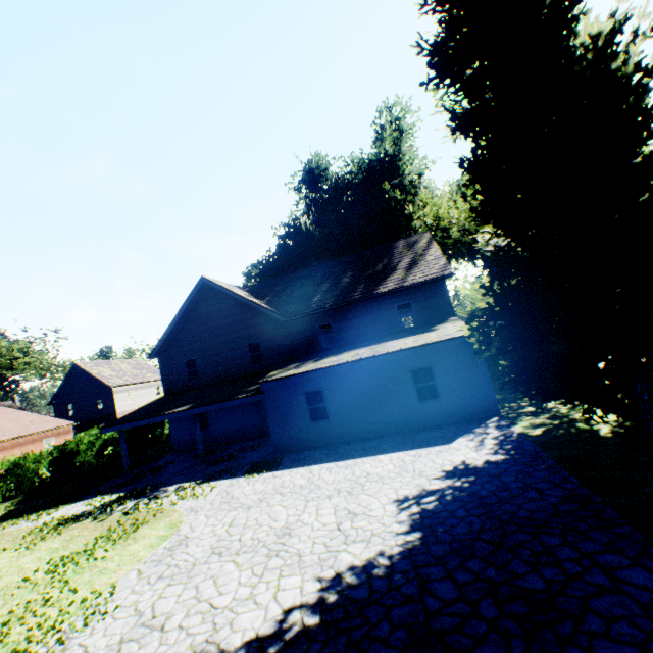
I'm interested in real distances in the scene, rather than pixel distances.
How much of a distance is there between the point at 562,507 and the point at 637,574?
186cm

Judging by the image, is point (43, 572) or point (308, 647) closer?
point (308, 647)

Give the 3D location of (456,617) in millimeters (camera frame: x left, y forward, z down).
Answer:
(-1712, 4297, 3834)

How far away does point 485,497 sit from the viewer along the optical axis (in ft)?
23.4

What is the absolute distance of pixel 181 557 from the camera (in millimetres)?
7617

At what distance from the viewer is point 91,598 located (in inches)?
267

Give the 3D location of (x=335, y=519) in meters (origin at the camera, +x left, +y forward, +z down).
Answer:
(-0.20, 7.70, 4.56)

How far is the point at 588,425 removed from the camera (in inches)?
388

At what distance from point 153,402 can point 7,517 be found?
8.17m

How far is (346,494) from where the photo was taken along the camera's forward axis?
8.99 m

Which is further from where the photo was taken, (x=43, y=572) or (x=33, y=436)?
(x=33, y=436)

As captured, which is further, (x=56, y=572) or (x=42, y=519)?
(x=42, y=519)

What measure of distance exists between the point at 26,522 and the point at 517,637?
1828 centimetres

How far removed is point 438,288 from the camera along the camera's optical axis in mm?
18938

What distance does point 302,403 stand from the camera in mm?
15461

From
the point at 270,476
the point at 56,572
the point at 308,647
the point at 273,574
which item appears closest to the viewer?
the point at 308,647

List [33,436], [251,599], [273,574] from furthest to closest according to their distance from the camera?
[33,436] > [273,574] > [251,599]

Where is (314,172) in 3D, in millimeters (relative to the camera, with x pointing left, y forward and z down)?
(1267, 35250, -16579)

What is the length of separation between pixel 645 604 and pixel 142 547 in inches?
402

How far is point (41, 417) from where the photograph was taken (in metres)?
35.4

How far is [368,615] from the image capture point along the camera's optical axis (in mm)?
4664

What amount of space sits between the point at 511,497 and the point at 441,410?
7.08 m

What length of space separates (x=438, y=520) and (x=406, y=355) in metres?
8.20
